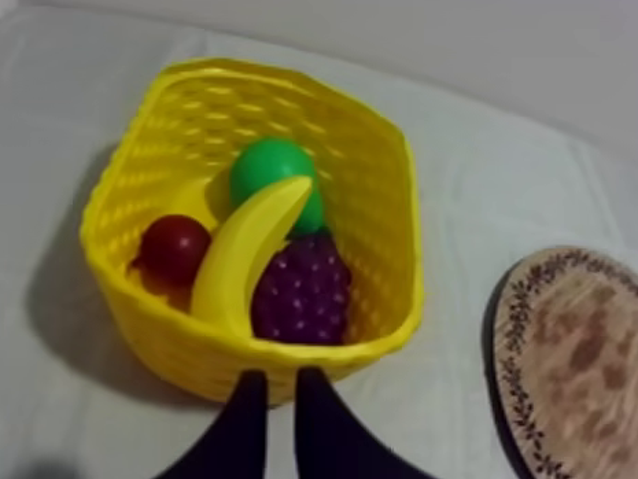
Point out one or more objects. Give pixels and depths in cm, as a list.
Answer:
- banana (246, 253): 32.8 cm
- small red fruit (174, 246): 33.9 cm
- green fruit (269, 170): 37.9 cm

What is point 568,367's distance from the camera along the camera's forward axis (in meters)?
0.409

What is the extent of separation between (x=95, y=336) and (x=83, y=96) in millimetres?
272

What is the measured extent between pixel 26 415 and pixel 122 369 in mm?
72

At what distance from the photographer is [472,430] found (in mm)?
361

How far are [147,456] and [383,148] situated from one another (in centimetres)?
26.4

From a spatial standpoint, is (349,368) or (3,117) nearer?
(349,368)

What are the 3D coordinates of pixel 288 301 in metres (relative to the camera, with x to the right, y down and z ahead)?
(-0.018, 0.037, 0.315)

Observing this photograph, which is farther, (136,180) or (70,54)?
(70,54)

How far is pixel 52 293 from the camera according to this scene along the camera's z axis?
34.3cm

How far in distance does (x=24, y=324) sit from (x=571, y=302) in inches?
18.07

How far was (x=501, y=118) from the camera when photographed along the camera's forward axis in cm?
65.2

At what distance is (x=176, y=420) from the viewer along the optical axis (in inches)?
12.11

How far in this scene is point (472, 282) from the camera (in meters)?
0.454

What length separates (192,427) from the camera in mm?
307

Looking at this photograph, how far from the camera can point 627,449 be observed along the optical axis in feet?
1.181

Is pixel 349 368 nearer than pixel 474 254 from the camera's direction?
Yes

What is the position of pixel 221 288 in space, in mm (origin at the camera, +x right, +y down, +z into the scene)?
(-57, 29, 308)
